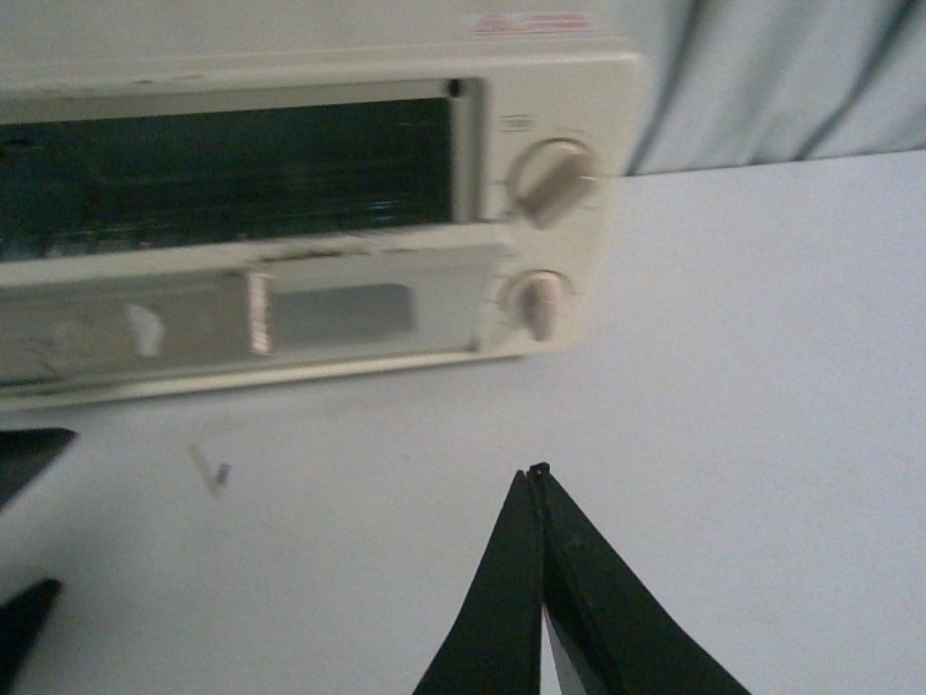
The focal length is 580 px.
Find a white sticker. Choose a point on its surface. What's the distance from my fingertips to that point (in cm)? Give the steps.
Where the fingertips would meet: pixel (508, 484), depth ~ 10.0 cm
White sticker: pixel (486, 25), depth ~ 22.5 cm
Forward = object depth - fingertip depth = 22.5 - 10.0 = 12.5 cm
Right of the fingertips ~ 0.1 cm
Down from the fingertips ~ -15.2 cm
Straight-line distance = sqrt(forward**2 + right**2 + down**2) = sqrt(12.5**2 + 0.1**2 + (-15.2)**2) = 19.7 cm
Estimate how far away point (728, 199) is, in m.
0.479
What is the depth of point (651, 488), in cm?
31.6
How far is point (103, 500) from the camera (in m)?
0.300
